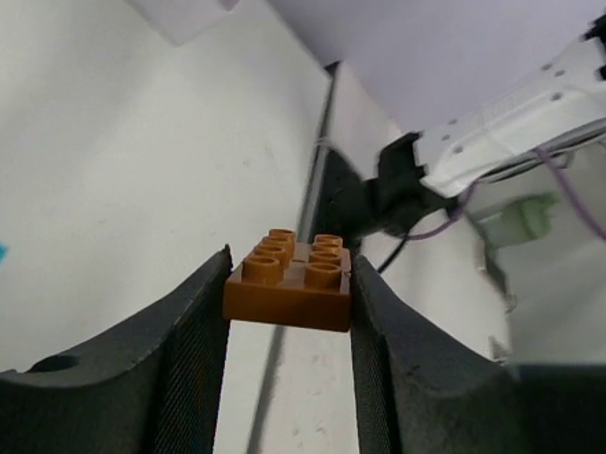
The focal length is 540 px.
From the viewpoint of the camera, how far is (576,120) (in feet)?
1.50

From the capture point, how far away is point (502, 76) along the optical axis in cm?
79.7

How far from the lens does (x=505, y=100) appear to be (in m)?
0.49

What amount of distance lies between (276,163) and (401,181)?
5.62 inches

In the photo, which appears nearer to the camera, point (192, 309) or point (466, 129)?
point (192, 309)

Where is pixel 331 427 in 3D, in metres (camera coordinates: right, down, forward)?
(0.028, 0.195, 0.532)

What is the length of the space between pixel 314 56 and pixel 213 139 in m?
0.35

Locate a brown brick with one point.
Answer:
(288,265)

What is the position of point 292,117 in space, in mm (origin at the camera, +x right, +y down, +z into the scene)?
(-13, -137, 665)

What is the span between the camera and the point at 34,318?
0.34 meters

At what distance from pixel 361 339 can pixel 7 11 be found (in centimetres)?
40.6

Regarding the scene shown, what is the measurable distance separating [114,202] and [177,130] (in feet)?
0.36

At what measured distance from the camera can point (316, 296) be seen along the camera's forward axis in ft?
0.42

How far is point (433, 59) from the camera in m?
0.79

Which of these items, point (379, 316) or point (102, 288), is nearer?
point (379, 316)

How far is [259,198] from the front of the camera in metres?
0.56

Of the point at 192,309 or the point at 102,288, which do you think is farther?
the point at 102,288

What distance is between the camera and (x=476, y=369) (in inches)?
2.82
